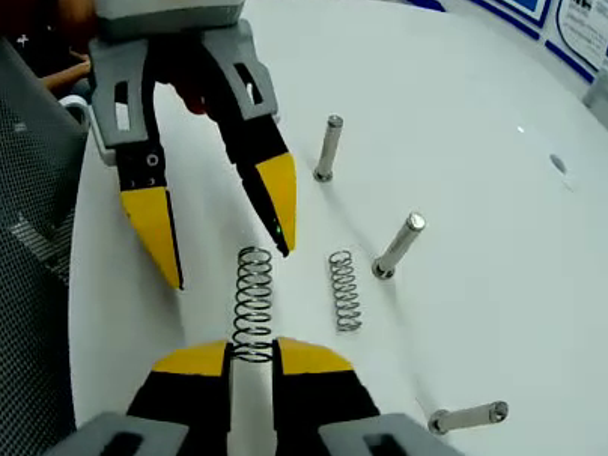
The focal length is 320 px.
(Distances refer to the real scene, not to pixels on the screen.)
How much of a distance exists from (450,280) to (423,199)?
7.9 cm

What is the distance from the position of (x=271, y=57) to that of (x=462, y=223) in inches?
12.71

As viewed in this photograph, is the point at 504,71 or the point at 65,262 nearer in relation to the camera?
the point at 65,262

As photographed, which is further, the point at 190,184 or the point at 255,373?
the point at 190,184

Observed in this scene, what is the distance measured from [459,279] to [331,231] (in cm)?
10.9

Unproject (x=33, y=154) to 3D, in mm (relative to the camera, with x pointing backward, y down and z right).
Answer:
(-196, -58, -231)

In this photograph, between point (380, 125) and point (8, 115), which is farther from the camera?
point (380, 125)

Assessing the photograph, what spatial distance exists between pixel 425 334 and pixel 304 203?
0.132 m

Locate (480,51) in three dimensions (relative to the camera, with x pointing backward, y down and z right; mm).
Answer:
(-606, -405, 456)

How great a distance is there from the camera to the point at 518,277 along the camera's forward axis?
23.3 centimetres

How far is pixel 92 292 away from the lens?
0.173 m

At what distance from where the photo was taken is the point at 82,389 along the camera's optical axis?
136 mm

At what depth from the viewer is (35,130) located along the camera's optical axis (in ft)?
0.655

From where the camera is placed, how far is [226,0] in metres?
0.121

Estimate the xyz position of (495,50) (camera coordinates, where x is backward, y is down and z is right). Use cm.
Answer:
(-66.0, -45.6, 55.5)

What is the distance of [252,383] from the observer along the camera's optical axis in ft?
0.536

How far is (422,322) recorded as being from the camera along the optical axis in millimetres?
200

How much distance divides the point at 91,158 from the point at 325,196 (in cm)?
21.5

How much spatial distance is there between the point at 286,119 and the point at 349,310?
20.0cm

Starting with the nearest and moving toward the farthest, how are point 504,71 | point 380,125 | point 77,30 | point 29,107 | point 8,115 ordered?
point 77,30 < point 8,115 < point 29,107 < point 380,125 < point 504,71

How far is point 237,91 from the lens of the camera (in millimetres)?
144

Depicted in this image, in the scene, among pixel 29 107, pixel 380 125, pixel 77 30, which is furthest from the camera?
pixel 380 125

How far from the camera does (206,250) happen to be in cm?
20.8
